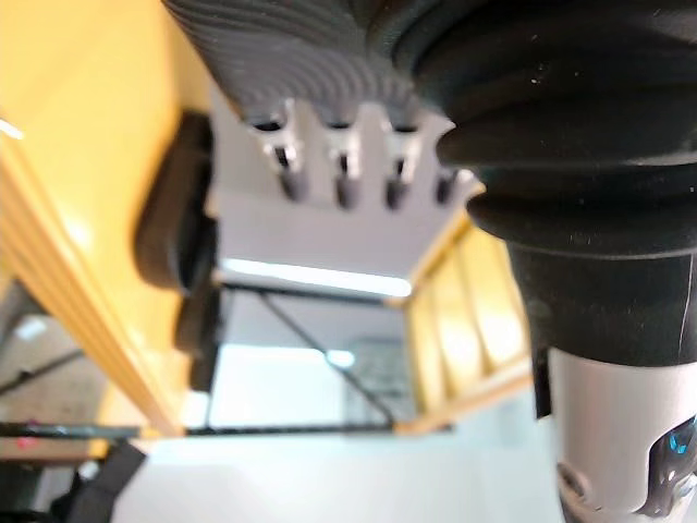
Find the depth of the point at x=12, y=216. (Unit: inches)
8.6 in, roughly.
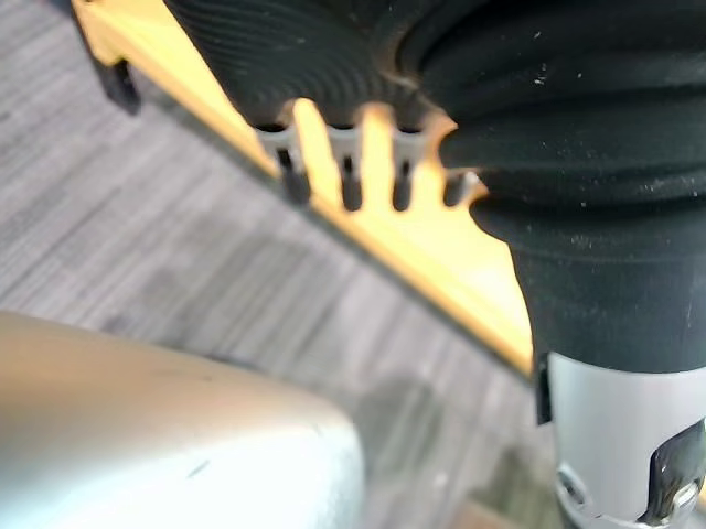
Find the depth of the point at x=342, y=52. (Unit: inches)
2.9 in, roughly.
